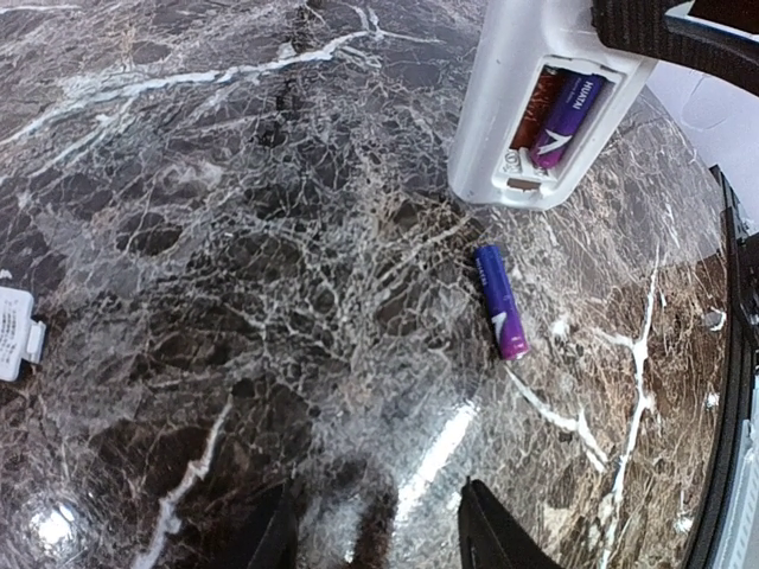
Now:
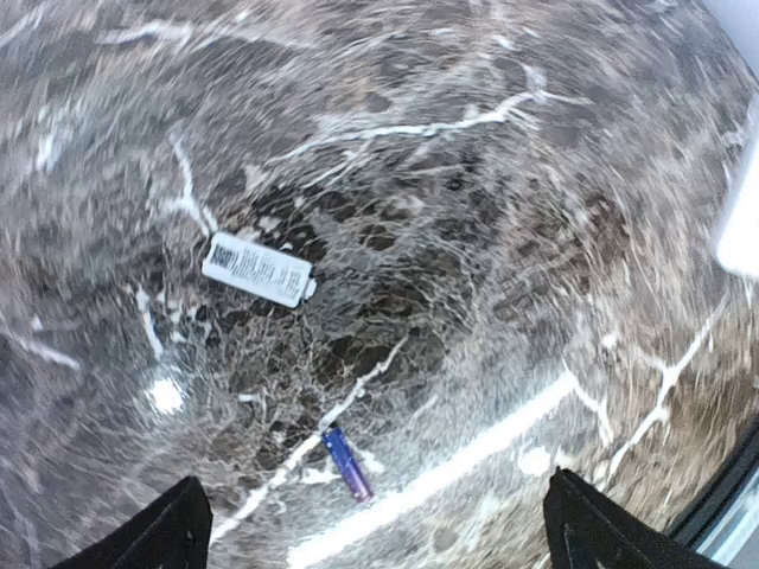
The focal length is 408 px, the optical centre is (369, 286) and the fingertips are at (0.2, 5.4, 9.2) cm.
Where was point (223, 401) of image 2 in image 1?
out of view
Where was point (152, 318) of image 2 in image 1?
out of view
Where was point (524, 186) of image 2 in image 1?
[379, 132]
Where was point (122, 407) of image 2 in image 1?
out of view
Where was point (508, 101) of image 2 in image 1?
[337, 40]
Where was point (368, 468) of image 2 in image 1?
out of view
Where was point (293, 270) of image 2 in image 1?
[5, 311]
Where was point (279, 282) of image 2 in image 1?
out of view
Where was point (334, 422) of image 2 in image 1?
out of view
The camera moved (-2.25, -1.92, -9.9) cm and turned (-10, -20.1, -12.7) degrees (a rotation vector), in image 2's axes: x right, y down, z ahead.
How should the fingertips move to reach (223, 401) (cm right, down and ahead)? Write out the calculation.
Same point in image 1: out of view, so can't triangulate
Depth ≈ 19.7 cm
Right of the camera ≈ -7.6 cm
Down from the camera ≈ 6.0 cm
Offset = (right, down, depth) − fingertips = (-7.6, 6.0, 19.7) − (0.2, 5.4, 9.2) = (-7.8, 0.6, 10.5) cm
Would closing now pinch that exact spot? no
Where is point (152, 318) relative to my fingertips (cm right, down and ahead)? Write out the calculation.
Same point in image 1: out of view, so can't triangulate
Depth ≈ 19.8 cm
Right of the camera ≈ -11.7 cm
Down from the camera ≈ 1.7 cm
Offset = (right, down, depth) − fingertips = (-11.7, 1.7, 19.8) − (0.2, 5.4, 9.2) = (-11.9, -3.7, 10.6) cm
Would closing now pinch that exact spot? no
